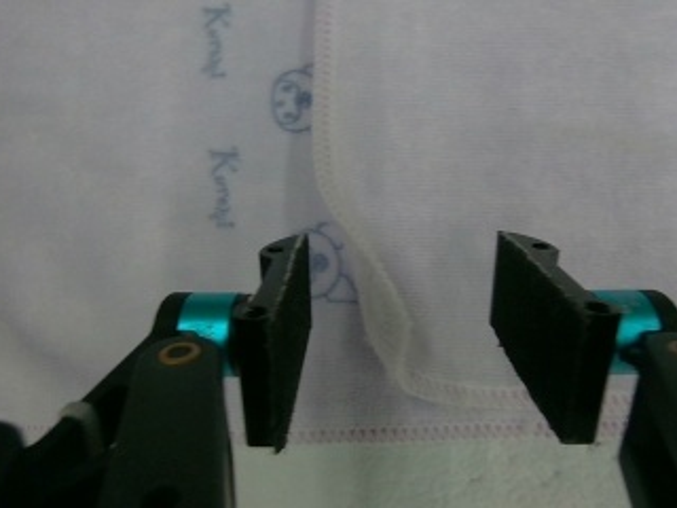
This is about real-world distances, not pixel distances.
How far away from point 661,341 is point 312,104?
114 mm

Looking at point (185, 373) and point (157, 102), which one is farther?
point (157, 102)

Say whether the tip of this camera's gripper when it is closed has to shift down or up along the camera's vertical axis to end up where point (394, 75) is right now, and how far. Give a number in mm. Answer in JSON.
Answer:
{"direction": "up", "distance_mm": 63}

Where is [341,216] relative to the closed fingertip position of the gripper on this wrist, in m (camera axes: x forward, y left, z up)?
(0.028, 0.012, 0.018)

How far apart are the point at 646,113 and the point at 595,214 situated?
35 mm

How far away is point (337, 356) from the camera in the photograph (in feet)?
0.446

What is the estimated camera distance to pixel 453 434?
12.9cm

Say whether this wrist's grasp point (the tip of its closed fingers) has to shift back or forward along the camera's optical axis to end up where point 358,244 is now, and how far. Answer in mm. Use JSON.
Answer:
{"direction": "forward", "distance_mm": 27}

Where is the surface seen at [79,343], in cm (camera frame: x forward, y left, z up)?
(14.4, 8.0, -2.8)

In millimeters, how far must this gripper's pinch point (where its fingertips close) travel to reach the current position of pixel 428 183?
42

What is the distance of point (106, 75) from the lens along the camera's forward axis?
0.155m

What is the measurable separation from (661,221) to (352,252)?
92 millimetres

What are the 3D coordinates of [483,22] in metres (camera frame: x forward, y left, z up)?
(0.140, -0.045, 0.072)

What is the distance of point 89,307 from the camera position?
14.6 centimetres

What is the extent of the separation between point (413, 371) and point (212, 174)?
0.087 m

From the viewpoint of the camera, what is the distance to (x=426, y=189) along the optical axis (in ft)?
0.458

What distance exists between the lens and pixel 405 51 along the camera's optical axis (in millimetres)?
144

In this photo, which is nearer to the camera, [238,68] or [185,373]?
[185,373]

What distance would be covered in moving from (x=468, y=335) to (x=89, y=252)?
0.120m

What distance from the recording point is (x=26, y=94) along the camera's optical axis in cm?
15.7

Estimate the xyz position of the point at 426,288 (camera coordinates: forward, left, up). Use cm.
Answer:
(13.6, -2.6, -1.0)

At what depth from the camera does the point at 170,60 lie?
0.504 feet

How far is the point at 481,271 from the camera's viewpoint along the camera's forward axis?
5.12 inches

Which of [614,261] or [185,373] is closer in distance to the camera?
[185,373]

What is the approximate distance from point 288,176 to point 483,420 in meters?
0.093
